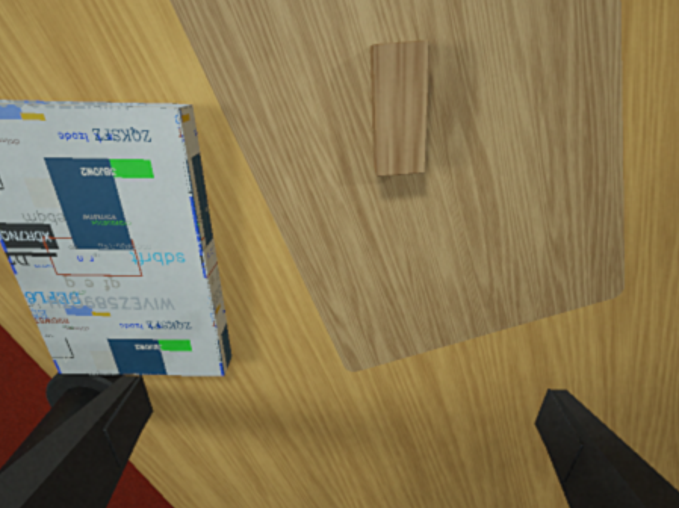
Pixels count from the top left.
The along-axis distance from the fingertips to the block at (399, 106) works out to 8.7 inches.
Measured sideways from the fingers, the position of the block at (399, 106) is 1.3 inches right.
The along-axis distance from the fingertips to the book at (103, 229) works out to 8.9 inches.
